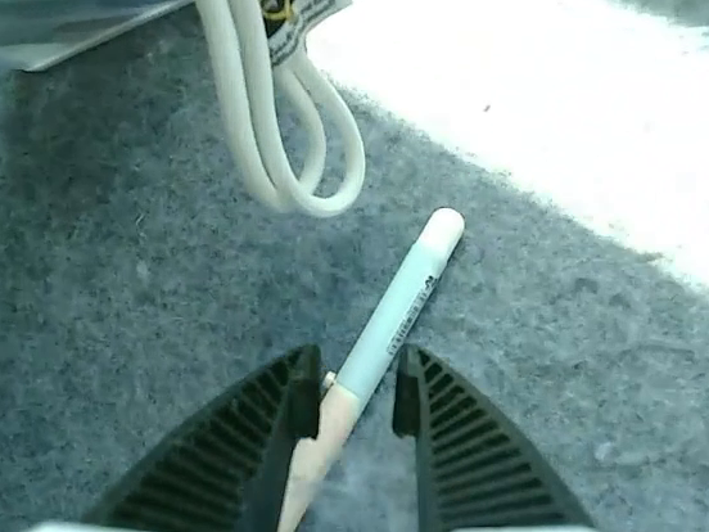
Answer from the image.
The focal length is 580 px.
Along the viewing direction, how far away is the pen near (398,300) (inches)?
around 6.9 inches
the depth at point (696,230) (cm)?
around 16.6 centimeters
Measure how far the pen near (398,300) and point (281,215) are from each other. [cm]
around 5.5 centimeters
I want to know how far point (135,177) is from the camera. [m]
around 0.223 meters
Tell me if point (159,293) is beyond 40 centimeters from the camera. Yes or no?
no
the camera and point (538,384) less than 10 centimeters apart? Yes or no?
no
